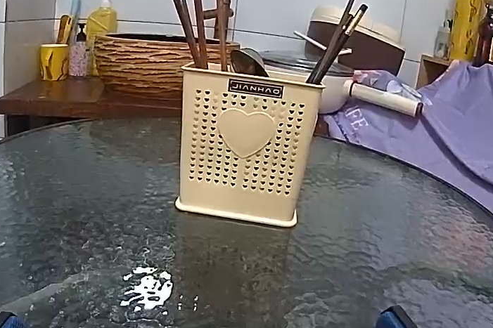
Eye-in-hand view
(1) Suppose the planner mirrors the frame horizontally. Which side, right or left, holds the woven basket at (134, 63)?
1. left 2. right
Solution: 2
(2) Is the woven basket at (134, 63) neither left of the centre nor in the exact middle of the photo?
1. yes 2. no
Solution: 2
